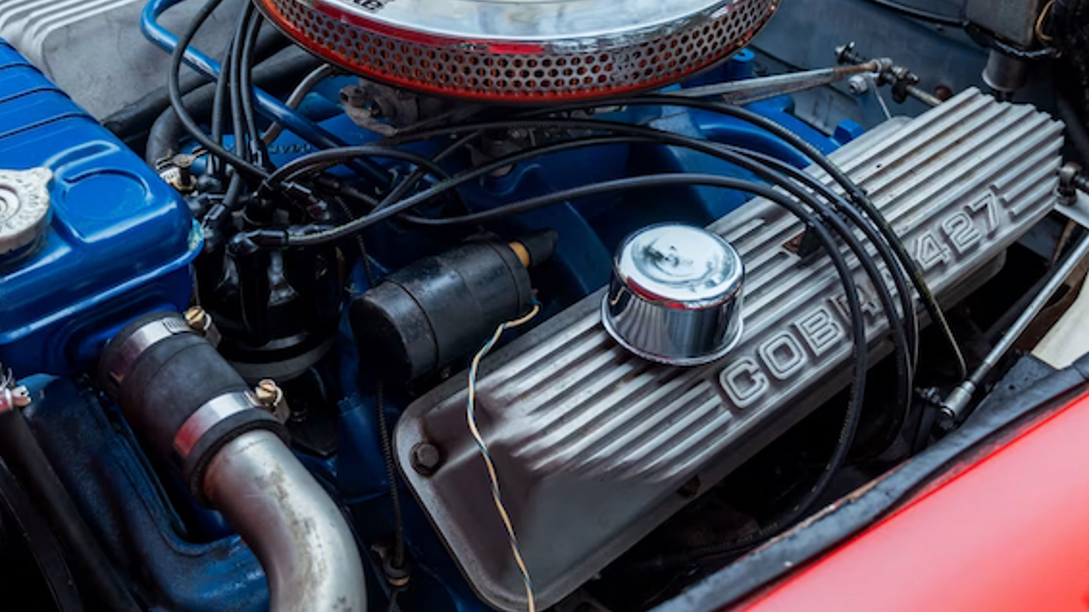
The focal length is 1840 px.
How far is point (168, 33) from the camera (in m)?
1.403
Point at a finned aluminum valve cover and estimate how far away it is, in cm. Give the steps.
Position in the image: (724, 408)
Edges: (447, 541), (1059, 126)
Size in the image = √((1059 − 447)² + (541 − 126)²) = 739 px
True size ≈ 45.9 cm
Distance = focal length × true size / size in the image = 1840 × 45.9 / 739 = 114.3 cm
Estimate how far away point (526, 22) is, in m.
1.087
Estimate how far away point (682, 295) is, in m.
1.098
